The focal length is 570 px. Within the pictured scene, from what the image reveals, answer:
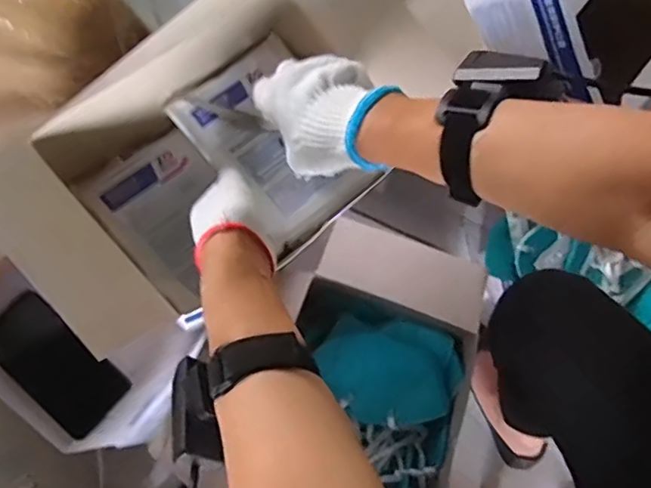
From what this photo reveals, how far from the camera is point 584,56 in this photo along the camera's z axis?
779 millimetres

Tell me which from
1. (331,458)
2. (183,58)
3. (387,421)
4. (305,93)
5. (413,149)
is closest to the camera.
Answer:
(331,458)

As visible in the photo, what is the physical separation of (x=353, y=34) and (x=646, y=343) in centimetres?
37.8

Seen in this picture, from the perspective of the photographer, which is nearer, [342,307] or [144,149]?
[144,149]

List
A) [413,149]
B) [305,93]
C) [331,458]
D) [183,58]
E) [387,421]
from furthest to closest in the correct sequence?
[387,421] → [183,58] → [305,93] → [413,149] → [331,458]

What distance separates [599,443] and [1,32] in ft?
2.09

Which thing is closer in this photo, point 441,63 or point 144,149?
point 441,63

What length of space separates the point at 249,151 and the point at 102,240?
172mm

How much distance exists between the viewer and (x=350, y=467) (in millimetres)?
296

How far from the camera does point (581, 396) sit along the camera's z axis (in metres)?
0.49

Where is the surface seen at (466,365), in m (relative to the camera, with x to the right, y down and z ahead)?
(0.160, 0.138, 0.652)

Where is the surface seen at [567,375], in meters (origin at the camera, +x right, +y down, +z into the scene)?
(0.209, 0.113, 0.496)

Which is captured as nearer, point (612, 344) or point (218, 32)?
point (612, 344)

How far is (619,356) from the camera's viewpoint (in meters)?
0.48

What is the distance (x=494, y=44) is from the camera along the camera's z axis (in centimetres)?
87.5

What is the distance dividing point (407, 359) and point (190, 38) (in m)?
0.42

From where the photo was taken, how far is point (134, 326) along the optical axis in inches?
16.88

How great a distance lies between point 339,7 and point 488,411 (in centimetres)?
65.4

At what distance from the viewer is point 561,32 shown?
0.78m

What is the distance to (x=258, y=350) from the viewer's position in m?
0.34

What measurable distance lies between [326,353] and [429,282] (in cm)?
14.4

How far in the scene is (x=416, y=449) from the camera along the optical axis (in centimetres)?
67.0

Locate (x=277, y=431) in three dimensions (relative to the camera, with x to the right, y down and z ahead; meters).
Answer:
(-0.025, 0.097, 0.296)
